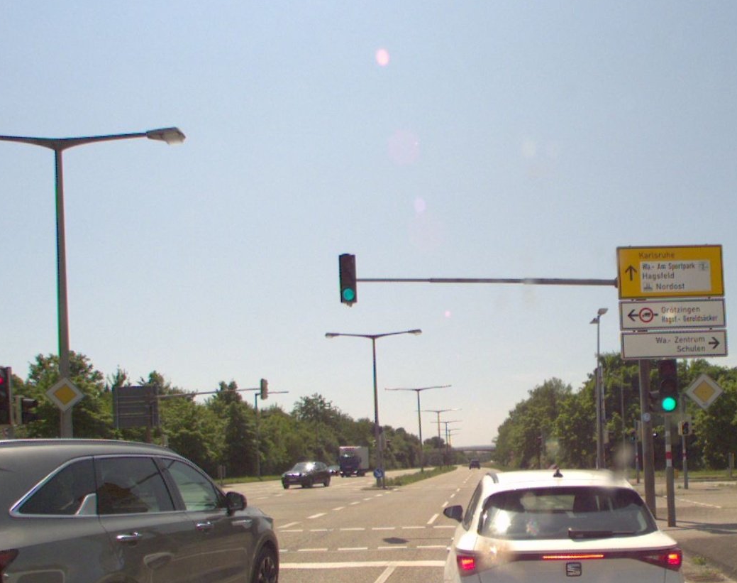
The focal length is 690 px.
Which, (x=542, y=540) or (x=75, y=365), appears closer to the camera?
(x=542, y=540)

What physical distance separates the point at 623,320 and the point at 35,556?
14.7 meters

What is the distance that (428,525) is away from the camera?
1579cm

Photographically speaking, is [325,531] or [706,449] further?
[706,449]

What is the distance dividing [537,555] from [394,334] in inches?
1464

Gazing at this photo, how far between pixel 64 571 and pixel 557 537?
2789 millimetres

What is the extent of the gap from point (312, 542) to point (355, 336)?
2864cm

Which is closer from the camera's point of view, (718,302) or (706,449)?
(718,302)

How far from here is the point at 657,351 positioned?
618 inches

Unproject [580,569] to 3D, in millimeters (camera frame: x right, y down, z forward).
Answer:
(1319, 1674, 3927)

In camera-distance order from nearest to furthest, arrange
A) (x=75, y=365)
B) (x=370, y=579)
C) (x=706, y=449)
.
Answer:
(x=370, y=579)
(x=706, y=449)
(x=75, y=365)

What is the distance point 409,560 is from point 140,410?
117 ft

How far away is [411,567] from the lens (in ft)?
30.5

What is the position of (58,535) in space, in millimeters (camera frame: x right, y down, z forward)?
(-1634, 1288, 3792)

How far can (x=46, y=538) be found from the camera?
3685 mm

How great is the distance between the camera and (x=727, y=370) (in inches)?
2388

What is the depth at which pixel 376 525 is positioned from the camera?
53.2ft

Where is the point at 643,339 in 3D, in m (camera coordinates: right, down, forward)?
(6.56, 1.01, 15.80)

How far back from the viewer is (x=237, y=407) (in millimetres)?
77248

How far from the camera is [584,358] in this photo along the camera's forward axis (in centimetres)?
1617

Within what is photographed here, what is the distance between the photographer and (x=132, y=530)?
439cm

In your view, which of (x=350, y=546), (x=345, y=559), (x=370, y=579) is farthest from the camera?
(x=350, y=546)

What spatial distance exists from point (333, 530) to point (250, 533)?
31.6 feet
